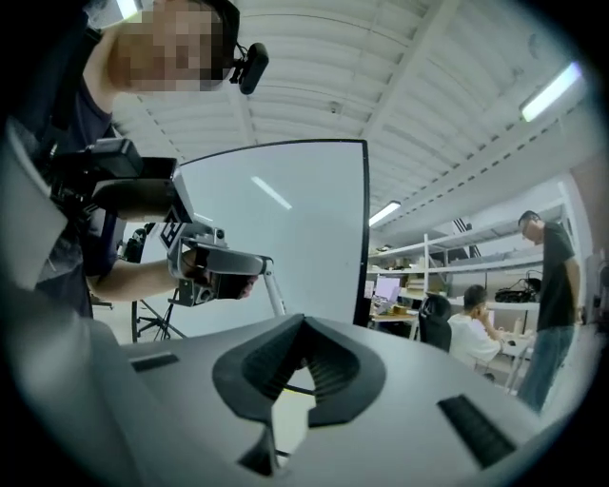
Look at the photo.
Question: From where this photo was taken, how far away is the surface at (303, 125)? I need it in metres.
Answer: 1.522 m, roughly.

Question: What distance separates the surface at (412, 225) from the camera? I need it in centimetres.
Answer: Looks like 297.1 cm.

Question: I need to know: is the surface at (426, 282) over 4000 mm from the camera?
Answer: no

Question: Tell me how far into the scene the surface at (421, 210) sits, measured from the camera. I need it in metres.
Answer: It's 2.727 m away.

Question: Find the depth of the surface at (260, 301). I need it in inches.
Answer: It's about 15.8 in away.

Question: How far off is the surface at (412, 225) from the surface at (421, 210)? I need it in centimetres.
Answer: That's roughly 42.1 cm.

